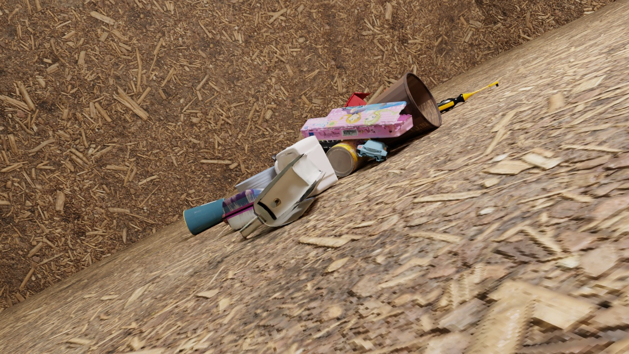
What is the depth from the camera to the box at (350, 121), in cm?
93.4
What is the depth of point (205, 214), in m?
1.268
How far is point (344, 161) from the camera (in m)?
0.920
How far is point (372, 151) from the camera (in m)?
0.879
